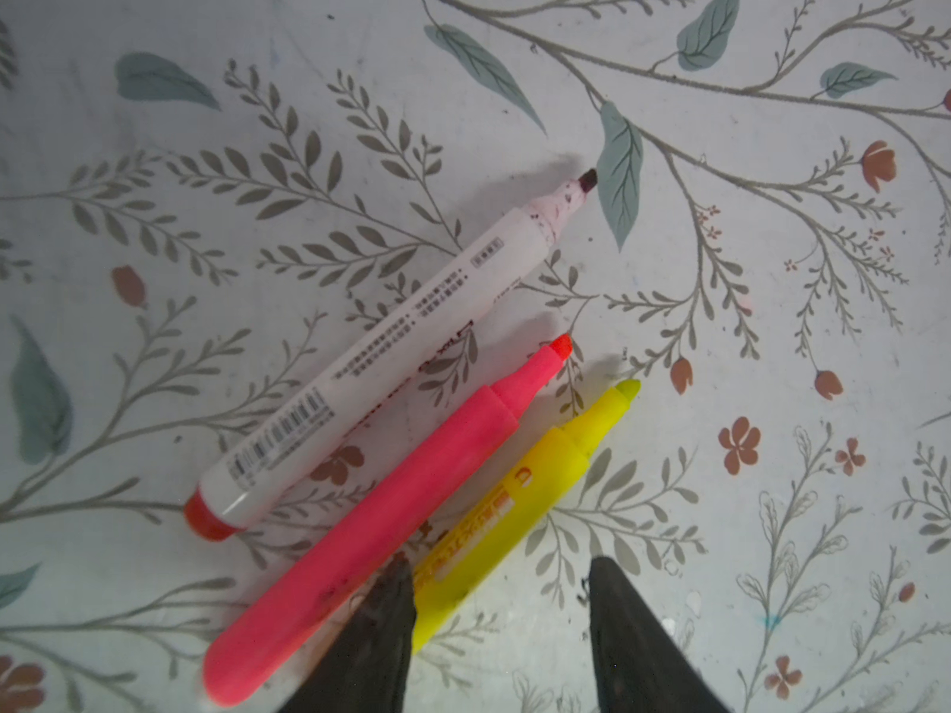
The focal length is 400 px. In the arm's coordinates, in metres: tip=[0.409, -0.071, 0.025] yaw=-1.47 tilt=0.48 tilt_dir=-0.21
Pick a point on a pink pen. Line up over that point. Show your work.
Pink pen: pixel (390, 513)
Where the gripper would land: (496, 556)
Gap right in the picture ≈ -0.028 m
Gap up in the picture ≈ 0.013 m
Picture right, in the arm's axes = (cos(yaw), sin(yaw)) = (cos(-1.47), sin(-1.47)) = (0.101, -0.995)
Picture up, in the arm's axes = (-sin(yaw), cos(yaw)) = (0.995, 0.101)
Move = gap right · picture right + gap up · picture up = -0.028 · (0.101, -0.995) + 0.013 · (0.995, 0.101) = (0.010, 0.029) m
New position = tip + move = (0.409, -0.071) + (0.010, 0.029) = (0.419, -0.042) m
Length of the move = √(0.010² + 0.029²) = 0.031 m
Lined up to begin with (within 0.02 m)? 0.031 ≥ 0.02, so no
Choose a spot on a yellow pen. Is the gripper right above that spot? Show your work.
Yellow pen: pixel (513, 499)
Where the gripper would land: (496, 556)
Gap right in the picture ≈ 0.004 m
Gap up in the picture ≈ 0.014 m
Picture right, in the arm's axes = (cos(yaw), sin(yaw)) = (cos(-1.47), sin(-1.47)) = (0.101, -0.995)
Picture up, in the arm's axes = (-sin(yaw), cos(yaw)) = (0.995, 0.101)
Move = gap right · picture right + gap up · picture up = 0.004 · (0.101, -0.995) + 0.014 · (0.995, 0.101) = (0.014, -0.003) m
New position = tip + move = (0.409, -0.071) + (0.014, -0.003) = (0.423, -0.074) m
Length of the move = √(0.014² + (-0.003)²) = 0.014 m
Lined up (within 0.02 m)? 0.014 < 0.02, so yes
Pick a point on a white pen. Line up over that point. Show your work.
White pen: pixel (370, 382)
Where the gripper would land: (496, 556)
Gap right in the picture ≈ -0.032 m
Gap up in the picture ≈ 0.044 m
Picture right, in the arm's axes = (cos(yaw), sin(yaw)) = (cos(-1.47), sin(-1.47)) = (0.101, -0.995)
Picture up, in the arm's axes = (-sin(yaw), cos(yaw)) = (0.995, 0.101)
Move = gap right · picture right + gap up · picture up = -0.032 · (0.101, -0.995) + 0.044 · (0.995, 0.101) = (0.041, 0.036) m
New position = tip + move = (0.409, -0.071) + (0.041, 0.036) = (0.450, -0.035) m
Length of the move = √(0.041² + 0.036²) = 0.055 m
Lined up to begin with (within 0.02 m)? 0.055 ≥ 0.02, so no
